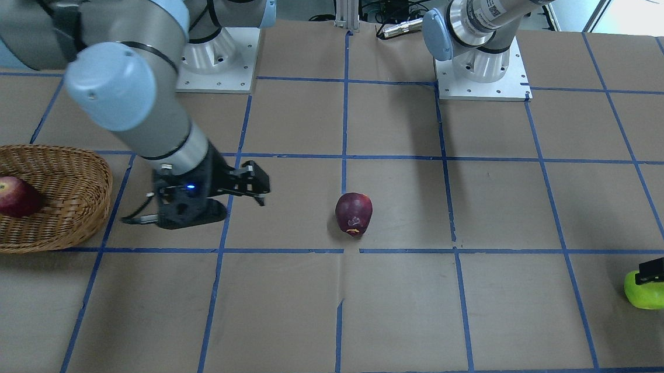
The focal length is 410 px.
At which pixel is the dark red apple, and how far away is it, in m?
(353, 210), 0.828 m
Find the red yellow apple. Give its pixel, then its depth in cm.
(18, 199), 79.9 cm
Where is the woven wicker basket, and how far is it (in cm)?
(76, 184), 88.5 cm
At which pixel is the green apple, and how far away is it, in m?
(650, 295), 0.769 m
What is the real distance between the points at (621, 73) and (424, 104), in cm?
58.9
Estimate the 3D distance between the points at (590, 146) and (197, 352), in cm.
99.6
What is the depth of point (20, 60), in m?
0.458
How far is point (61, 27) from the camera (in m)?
0.440
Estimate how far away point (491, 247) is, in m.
0.873
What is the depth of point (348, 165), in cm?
95.5
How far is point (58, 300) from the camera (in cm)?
77.3
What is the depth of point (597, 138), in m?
1.037
